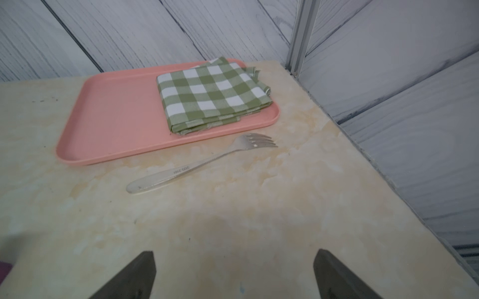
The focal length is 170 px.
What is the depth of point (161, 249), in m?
0.15
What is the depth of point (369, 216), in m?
0.18
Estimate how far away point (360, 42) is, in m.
0.28
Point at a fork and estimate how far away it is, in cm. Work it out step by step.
Position in the image: (187, 169)
Edges: (126, 186), (270, 137)
Apparent size = √((270 - 126)² + (186 - 137)²) = 152 px
Actual size ≈ 18.8 cm
Depth = focal length · actual size / apparent size = 170 · 18.8 / 152 = 21.0 cm
